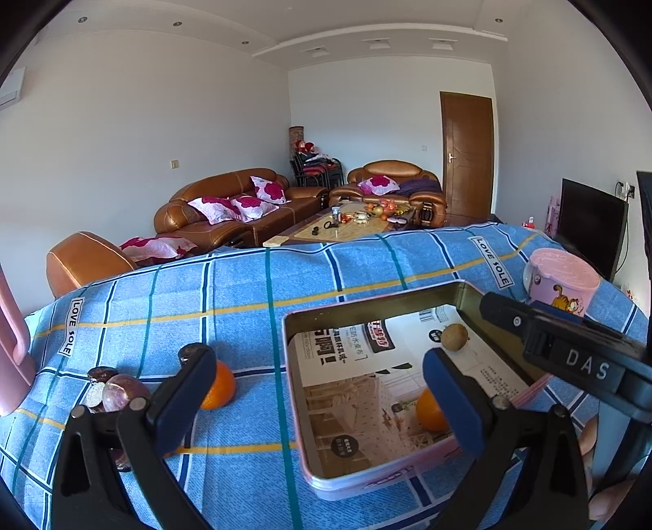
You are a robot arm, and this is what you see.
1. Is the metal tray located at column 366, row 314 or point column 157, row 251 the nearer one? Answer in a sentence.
The metal tray located at column 366, row 314 is nearer.
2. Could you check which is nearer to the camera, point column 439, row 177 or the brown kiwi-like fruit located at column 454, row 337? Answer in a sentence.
The brown kiwi-like fruit located at column 454, row 337 is nearer.
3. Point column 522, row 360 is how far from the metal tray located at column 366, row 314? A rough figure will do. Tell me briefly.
Around 0.17 meters, point to point.
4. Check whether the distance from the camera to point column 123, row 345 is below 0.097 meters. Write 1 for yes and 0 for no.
0
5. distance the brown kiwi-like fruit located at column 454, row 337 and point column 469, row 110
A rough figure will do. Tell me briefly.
Straight line: 4.38 meters.
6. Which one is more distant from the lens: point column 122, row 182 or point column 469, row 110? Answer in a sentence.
That's point column 469, row 110.
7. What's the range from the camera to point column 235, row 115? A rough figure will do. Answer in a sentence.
It's 2.70 meters away.
